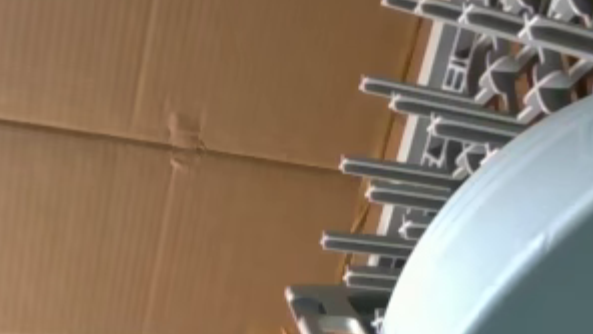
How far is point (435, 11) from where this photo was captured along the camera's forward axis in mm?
347

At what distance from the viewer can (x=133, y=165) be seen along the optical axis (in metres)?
0.579

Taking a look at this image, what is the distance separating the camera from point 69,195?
0.578 m

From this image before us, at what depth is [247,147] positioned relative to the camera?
23.37 inches

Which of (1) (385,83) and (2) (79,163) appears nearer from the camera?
(1) (385,83)

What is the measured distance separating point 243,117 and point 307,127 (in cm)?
5.9

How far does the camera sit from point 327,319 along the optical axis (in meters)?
0.446

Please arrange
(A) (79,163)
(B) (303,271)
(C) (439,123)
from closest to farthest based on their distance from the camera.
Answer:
(C) (439,123), (A) (79,163), (B) (303,271)

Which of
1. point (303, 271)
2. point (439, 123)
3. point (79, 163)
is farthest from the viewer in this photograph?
point (303, 271)

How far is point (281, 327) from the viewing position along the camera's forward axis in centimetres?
67.5

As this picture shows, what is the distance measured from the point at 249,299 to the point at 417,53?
11.47 inches

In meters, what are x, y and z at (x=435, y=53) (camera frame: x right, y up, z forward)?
(0.103, 0.084, 0.470)

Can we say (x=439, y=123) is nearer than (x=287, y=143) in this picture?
Yes

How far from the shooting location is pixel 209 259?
2.064ft

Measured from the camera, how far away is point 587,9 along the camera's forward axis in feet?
1.068

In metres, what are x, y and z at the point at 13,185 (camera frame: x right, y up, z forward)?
(-0.235, -0.015, 0.565)

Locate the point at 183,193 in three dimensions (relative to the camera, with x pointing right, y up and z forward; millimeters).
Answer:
(-100, -23, 599)

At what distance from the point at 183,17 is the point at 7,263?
266 mm

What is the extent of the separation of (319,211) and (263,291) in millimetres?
101

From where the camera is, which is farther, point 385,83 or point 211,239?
point 211,239

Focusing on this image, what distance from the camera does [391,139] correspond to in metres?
0.602

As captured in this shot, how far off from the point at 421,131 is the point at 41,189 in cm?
32.5

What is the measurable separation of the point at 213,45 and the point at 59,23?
0.119 metres
